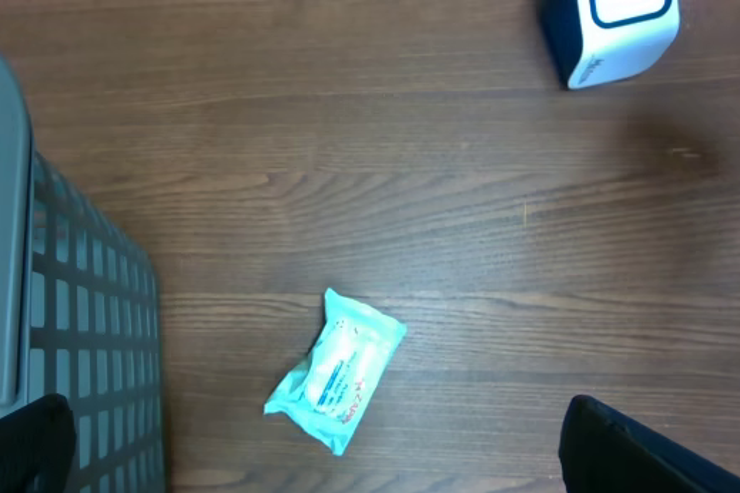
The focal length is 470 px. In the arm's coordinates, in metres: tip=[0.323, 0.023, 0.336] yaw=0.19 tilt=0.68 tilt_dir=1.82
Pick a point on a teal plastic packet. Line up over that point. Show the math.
Teal plastic packet: at (322, 393)
Going straight down, the gripper lands at: (324, 377)
Offset right in the image: about -0.001 m
Offset up in the image: about -0.014 m
Image right, in the arm's axes = (cos(yaw), sin(yaw)) = (cos(0.19), sin(0.19)) = (0.982, 0.189)
Image up, in the arm's axes = (-sin(yaw), cos(yaw)) = (-0.189, 0.982)
Move = offset right * image right + offset up * image up = -0.001 * (0.982, 0.189) + (-0.014) * (-0.189, 0.982) = (0.002, -0.014) m
New position = tip + move = (0.323, 0.023) + (0.002, -0.014) = (0.325, 0.009) m
Length of the move = sqrt(0.002^2 + (-0.014)^2) = 0.014 m
Lined up to begin with (within 0.02 m)? 0.014 < 0.02, so yes
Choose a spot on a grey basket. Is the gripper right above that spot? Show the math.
Grey basket: at (4, 318)
Going straight down, the gripper lands at: (324, 377)
Offset right in the image: about -0.113 m
Offset up in the image: about 0.026 m
Image right, in the arm's axes = (cos(yaw), sin(yaw)) = (cos(0.19), sin(0.19)) = (0.982, 0.189)
Image up, in the arm's axes = (-sin(yaw), cos(yaw)) = (-0.189, 0.982)
Move = offset right * image right + offset up * image up = -0.113 * (0.982, 0.189) + 0.026 * (-0.189, 0.982) = (-0.116, 0.004) m
New position = tip + move = (0.323, 0.023) + (-0.116, 0.004) = (0.207, 0.027) m
Length of the move = sqrt((-0.116)^2 + 0.004^2) = 0.116 m
Lined up (within 0.02 m)? 0.116 >= 0.02, so no
